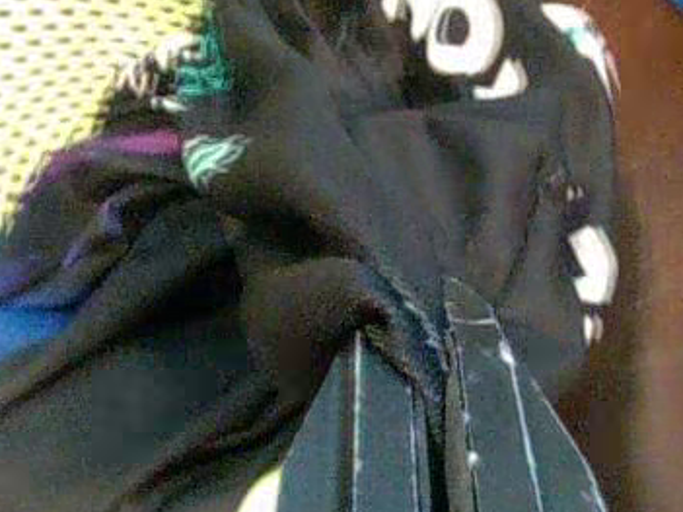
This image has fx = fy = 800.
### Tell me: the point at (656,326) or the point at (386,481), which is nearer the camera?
point at (386,481)

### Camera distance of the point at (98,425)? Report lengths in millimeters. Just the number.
228

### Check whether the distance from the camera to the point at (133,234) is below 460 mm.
Yep

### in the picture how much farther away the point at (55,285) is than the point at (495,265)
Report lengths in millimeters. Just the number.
120

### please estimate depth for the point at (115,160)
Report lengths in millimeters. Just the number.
294

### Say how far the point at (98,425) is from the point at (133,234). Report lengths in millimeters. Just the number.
84

